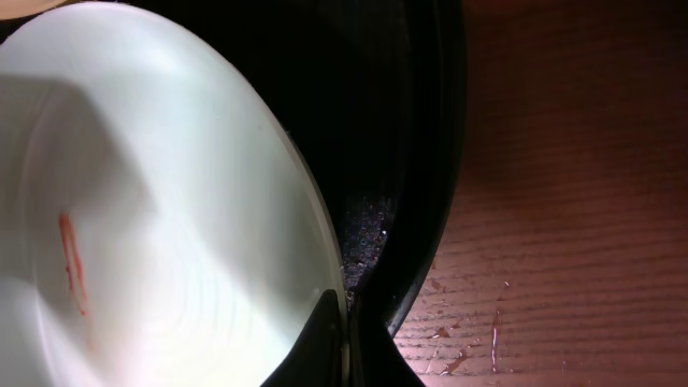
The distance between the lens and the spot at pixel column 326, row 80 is 0.145 m.
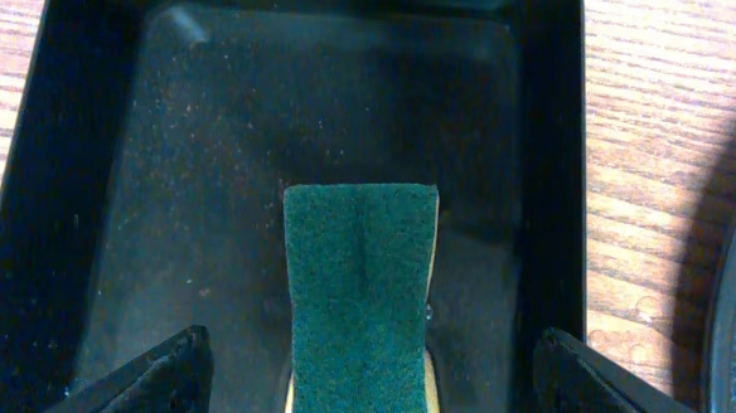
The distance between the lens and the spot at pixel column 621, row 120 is 0.178 m.
